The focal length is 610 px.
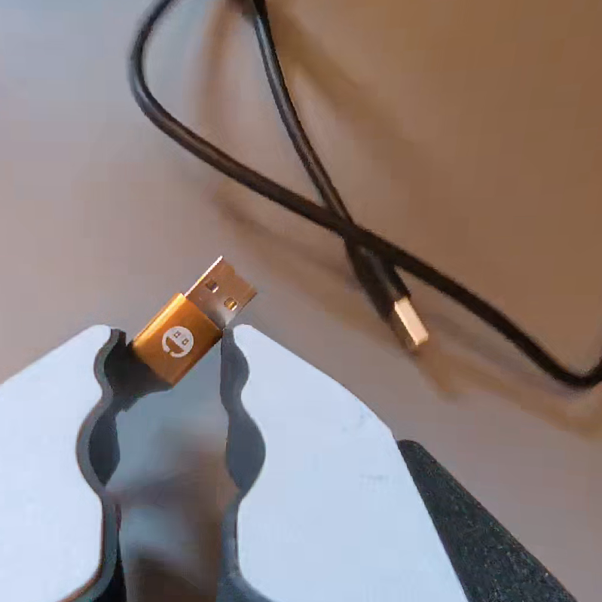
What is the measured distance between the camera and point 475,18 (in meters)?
0.240

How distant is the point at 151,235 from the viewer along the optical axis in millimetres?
170

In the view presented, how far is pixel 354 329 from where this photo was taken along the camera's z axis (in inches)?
7.38

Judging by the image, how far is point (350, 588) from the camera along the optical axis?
70 millimetres

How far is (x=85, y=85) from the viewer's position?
0.572ft

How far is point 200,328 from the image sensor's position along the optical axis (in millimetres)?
137

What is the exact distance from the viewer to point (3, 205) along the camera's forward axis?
15.5 cm

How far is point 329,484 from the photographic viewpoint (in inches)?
3.39
